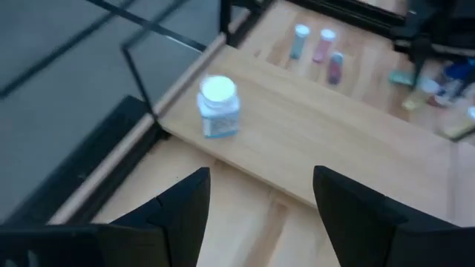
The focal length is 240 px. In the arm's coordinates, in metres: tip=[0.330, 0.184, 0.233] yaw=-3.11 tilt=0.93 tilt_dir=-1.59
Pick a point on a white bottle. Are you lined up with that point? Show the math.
White bottle: at (217, 97)
Where the gripper would land if lowered straight down: (236, 250)
Error right in the picture ≈ -0.030 m
Error up in the picture ≈ 0.138 m
Picture right, in the arm's axes = (cos(yaw), sin(yaw)) = (cos(-3.11), sin(-3.11)) = (-1.000, -0.032)
Picture up, in the arm's axes = (-sin(yaw), cos(yaw)) = (0.032, -1.000)
Move = error right × picture right + error up × picture up = -0.030 × (-1.000, -0.032) + 0.138 × (0.032, -1.000) = (0.034, -0.137) m
Goal = tip + move = (0.330, 0.184) + (0.034, -0.137) = (0.364, 0.047) m
Length of the move = √(0.034² + (-0.137)²) = 0.141 m
Lined up (within 0.02 m)? 0.141 ≥ 0.02, so no
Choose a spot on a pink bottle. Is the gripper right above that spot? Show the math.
Pink bottle: at (327, 33)
Where the gripper would land if lowered straight down: (236, 250)
Error right in the picture ≈ 0.162 m
Error up in the picture ≈ 0.359 m
Picture right, in the arm's axes = (cos(yaw), sin(yaw)) = (cos(-3.11), sin(-3.11)) = (-1.000, -0.032)
Picture up, in the arm's axes = (-sin(yaw), cos(yaw)) = (0.032, -1.000)
Move = error right × picture right + error up × picture up = 0.162 × (-1.000, -0.032) + 0.359 × (0.032, -1.000) = (-0.151, -0.364) m
Goal = tip + move = (0.330, 0.184) + (-0.151, -0.364) = (0.179, -0.180) m
Length of the move = √((-0.151)² + (-0.364)²) = 0.394 m
Lined up (within 0.02 m)? 0.394 ≥ 0.02, so no
